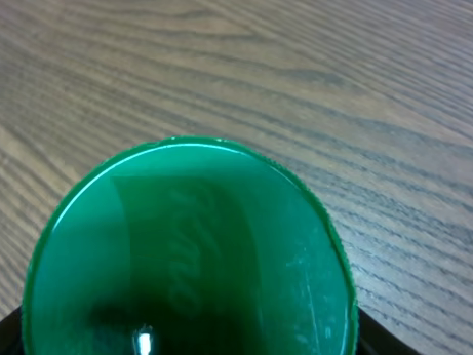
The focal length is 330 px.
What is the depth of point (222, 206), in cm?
7.0
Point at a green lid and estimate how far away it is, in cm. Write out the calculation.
Position in the image: (190, 265)
Endpoints: (36, 249), (342, 249)
Apparent size = 342 - 36 = 306 px
True size: about 5.8 cm
Distance = focal length * true size / apparent size = 330 * 5.8 / 306 = 6.3 cm
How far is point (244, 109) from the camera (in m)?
0.172
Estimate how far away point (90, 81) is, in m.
0.184
